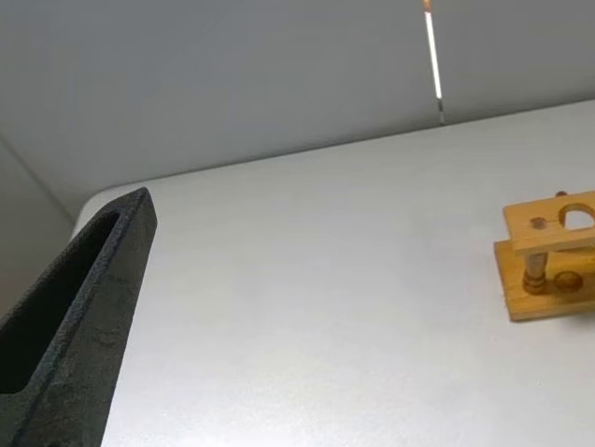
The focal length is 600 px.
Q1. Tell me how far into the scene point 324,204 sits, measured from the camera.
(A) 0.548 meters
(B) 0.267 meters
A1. (A) 0.548 meters

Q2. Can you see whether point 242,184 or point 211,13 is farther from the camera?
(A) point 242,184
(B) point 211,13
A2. (A) point 242,184

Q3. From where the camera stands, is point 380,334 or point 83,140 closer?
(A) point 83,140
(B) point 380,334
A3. (B) point 380,334

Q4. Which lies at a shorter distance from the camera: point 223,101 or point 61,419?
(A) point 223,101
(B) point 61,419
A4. (B) point 61,419

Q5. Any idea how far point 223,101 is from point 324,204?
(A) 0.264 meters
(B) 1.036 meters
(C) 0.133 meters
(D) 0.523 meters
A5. (C) 0.133 meters

